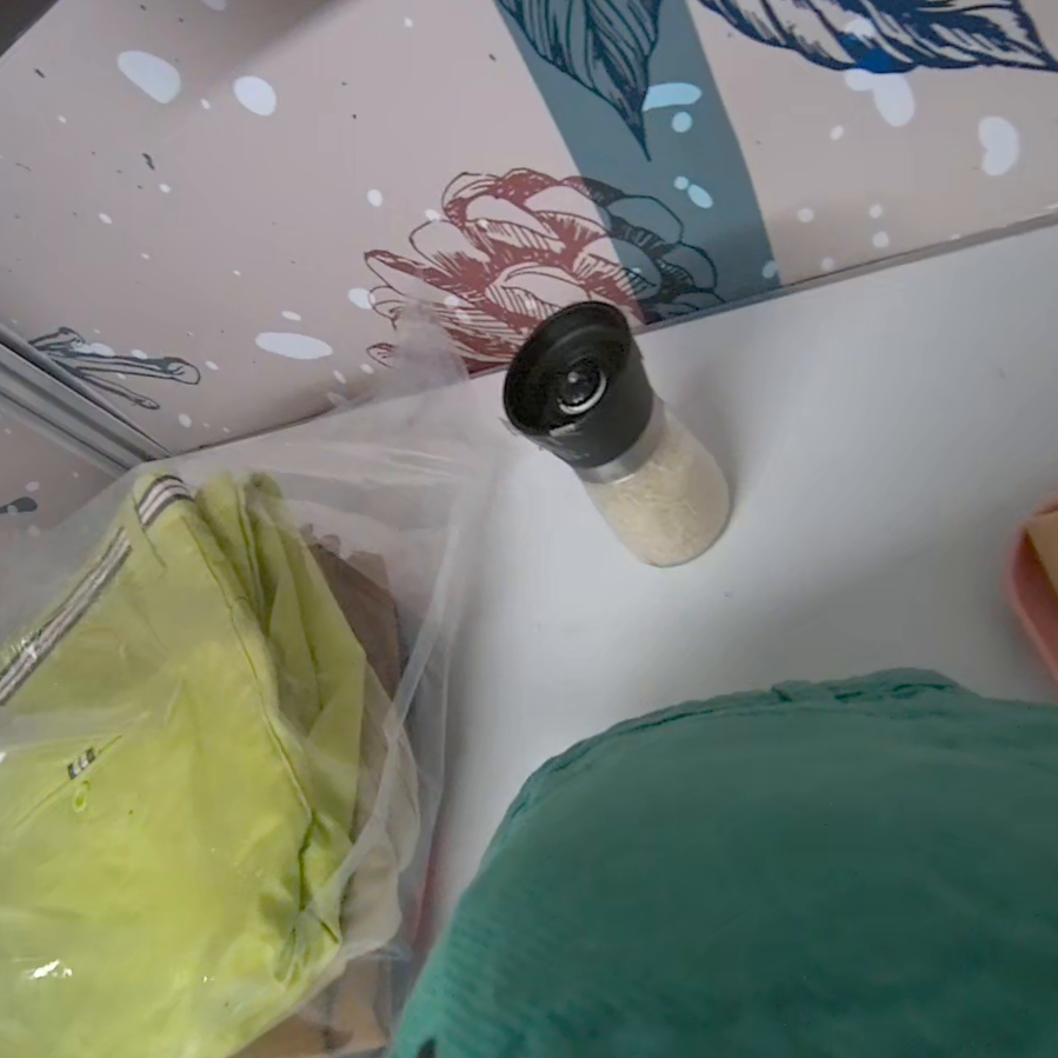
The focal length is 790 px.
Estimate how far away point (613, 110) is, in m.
0.421
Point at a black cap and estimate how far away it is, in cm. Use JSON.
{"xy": [578, 393], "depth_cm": 34.2}
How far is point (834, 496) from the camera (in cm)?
38.8
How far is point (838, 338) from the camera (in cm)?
41.9
